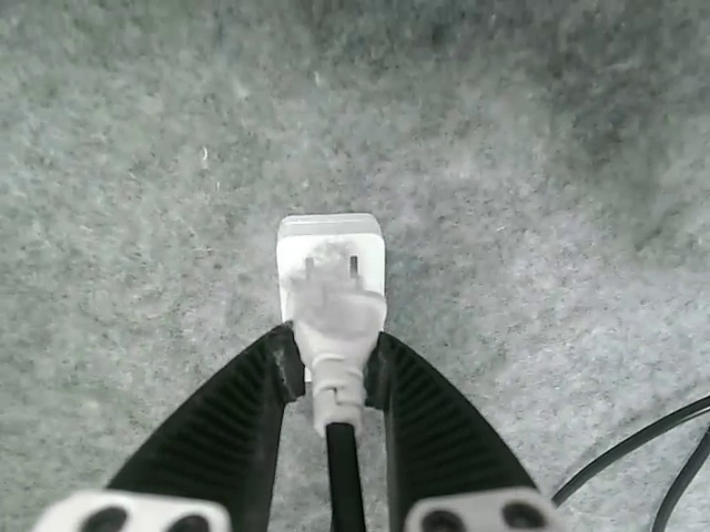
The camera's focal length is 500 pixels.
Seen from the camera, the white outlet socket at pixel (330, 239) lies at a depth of 13.4cm.
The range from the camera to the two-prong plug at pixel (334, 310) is 12.4cm.
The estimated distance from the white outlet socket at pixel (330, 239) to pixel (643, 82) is 9.8cm.
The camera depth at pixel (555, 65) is 13.6cm.
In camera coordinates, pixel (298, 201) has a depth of 14.8cm.
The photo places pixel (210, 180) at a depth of 14.3cm.
